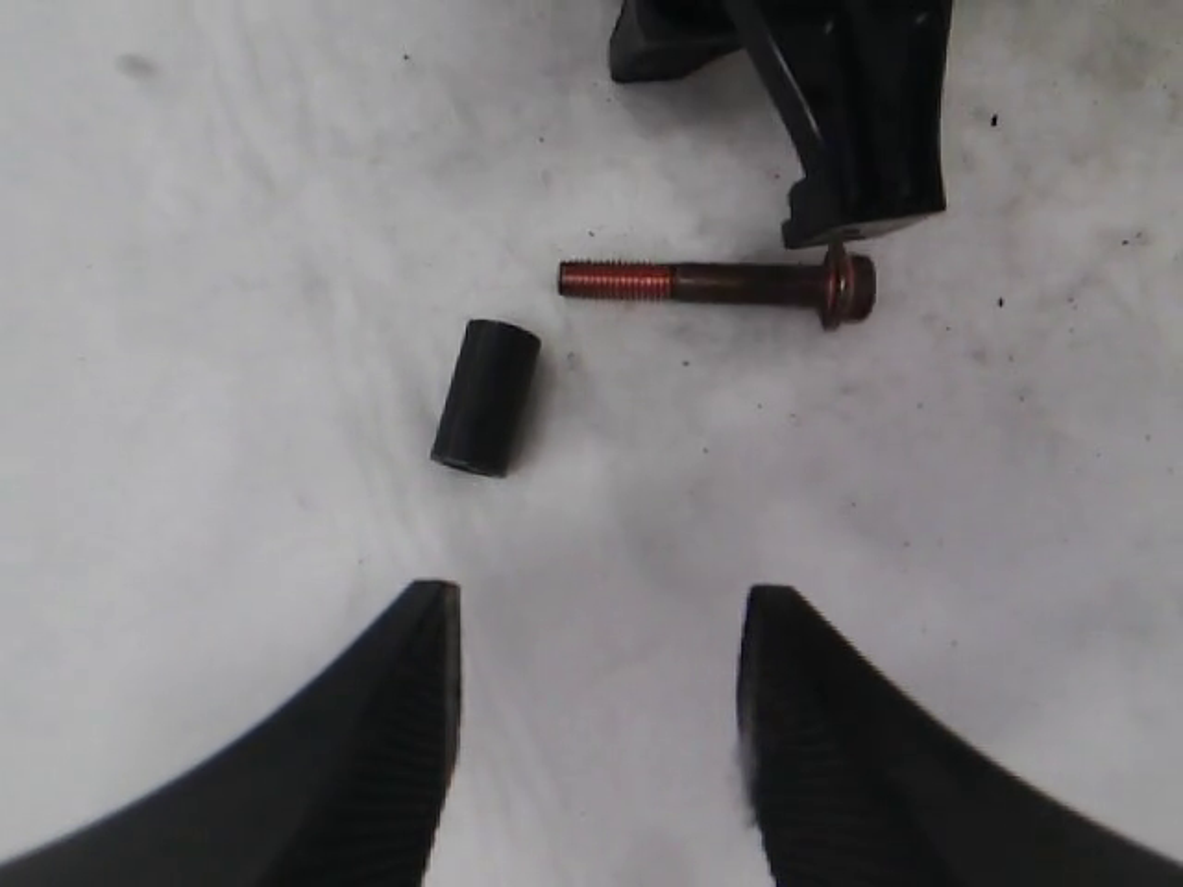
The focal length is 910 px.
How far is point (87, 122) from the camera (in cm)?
22.0
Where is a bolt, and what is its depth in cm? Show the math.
Position in the image: (836, 287)
Endpoints: (619, 301), (875, 284)
Size in pixels = sqrt((875 - 619)^2 + (301 - 284)^2) = 257 px
Real size: about 6.0 cm
Depth = focal length * real size / size in pixels = 910 * 6.0 / 257 = 21.2 cm
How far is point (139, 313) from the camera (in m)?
0.214
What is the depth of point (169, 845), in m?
0.062
